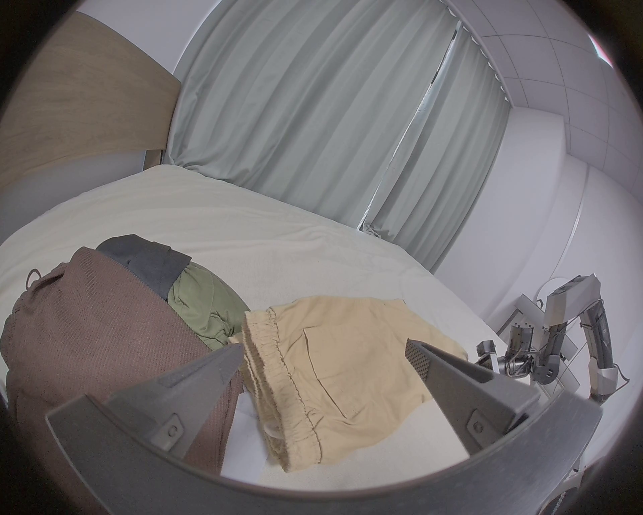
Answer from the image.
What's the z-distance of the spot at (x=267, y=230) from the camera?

0.547m.

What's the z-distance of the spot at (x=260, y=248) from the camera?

0.426m.

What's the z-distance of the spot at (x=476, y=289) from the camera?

1.552m.

